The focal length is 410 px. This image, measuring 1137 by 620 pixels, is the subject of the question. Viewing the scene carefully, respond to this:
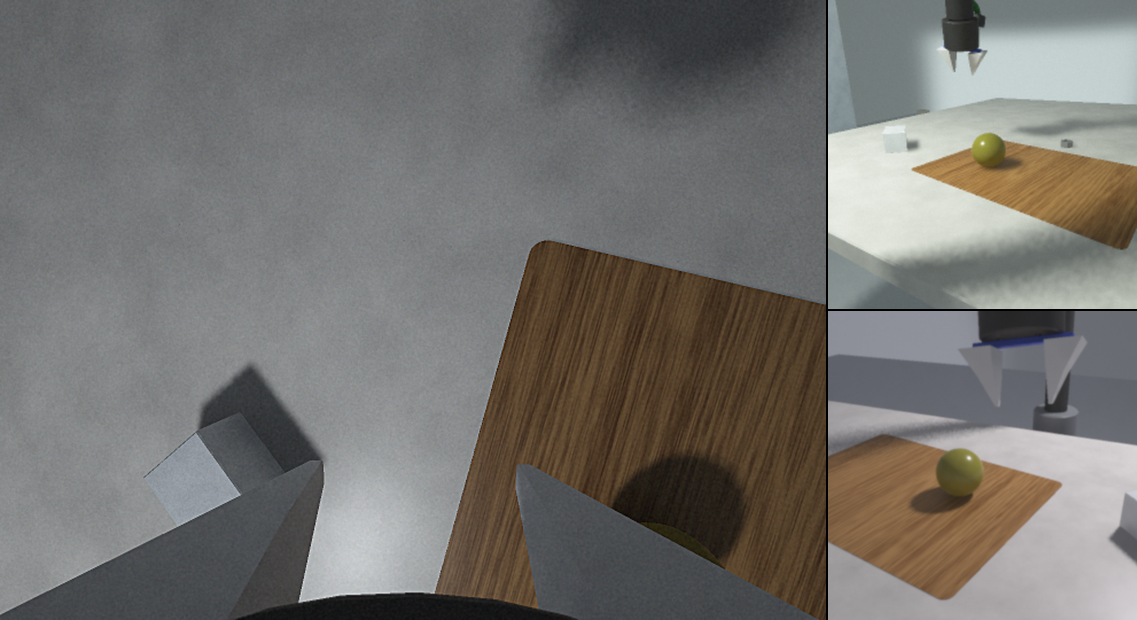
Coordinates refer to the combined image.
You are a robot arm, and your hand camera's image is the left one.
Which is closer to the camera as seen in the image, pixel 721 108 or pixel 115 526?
pixel 721 108

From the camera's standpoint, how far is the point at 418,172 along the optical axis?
264 mm

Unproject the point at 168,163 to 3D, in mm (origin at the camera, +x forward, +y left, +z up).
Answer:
(294, 175, 104)

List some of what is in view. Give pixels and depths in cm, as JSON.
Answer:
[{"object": "block", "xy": [212, 469], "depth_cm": 23.9}]

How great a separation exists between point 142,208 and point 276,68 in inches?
5.42

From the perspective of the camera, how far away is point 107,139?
0.302m

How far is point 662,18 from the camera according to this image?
0.240m

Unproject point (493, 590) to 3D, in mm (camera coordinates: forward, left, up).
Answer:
(257, -51, -175)

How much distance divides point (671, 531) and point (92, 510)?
0.384 m

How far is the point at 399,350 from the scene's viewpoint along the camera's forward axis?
0.267m

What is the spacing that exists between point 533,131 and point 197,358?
271 mm

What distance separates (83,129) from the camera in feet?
1.000

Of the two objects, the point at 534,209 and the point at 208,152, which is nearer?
the point at 534,209

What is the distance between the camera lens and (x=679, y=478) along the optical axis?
0.785 ft

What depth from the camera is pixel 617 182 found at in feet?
0.802

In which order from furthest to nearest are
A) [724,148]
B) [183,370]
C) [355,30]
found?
[183,370] → [355,30] → [724,148]

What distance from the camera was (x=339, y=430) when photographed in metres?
0.274

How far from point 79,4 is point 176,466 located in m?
0.341
